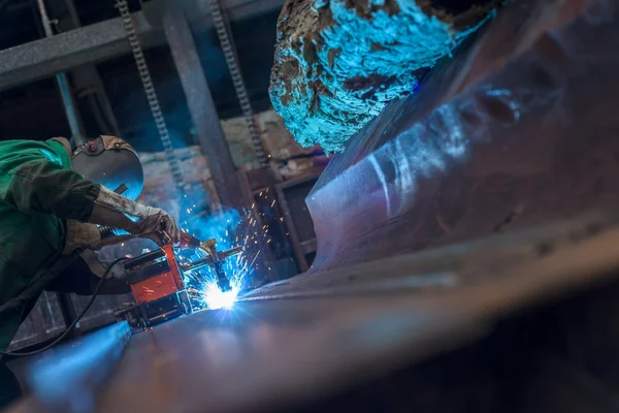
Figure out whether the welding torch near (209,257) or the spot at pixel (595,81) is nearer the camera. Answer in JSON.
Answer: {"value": "spot at pixel (595,81)"}
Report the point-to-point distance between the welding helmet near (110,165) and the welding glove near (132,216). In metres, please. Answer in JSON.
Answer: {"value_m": 0.37}
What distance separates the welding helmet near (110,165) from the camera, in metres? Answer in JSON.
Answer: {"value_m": 2.80}
